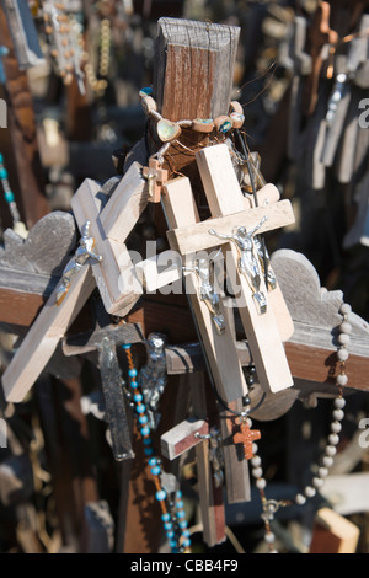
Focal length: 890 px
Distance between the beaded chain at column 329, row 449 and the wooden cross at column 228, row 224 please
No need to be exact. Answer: ~25 centimetres
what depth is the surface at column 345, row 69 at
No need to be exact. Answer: ~105 centimetres
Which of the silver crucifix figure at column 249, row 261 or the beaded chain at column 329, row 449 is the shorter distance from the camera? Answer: the silver crucifix figure
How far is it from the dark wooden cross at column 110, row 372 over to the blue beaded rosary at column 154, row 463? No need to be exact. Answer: ~10 centimetres
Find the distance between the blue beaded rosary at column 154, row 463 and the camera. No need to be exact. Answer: ~78 centimetres
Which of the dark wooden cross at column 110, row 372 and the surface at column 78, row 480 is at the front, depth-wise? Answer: the dark wooden cross at column 110, row 372
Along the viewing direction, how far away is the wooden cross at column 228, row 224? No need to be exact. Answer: ~66 centimetres
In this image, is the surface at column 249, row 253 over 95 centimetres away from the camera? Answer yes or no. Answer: no
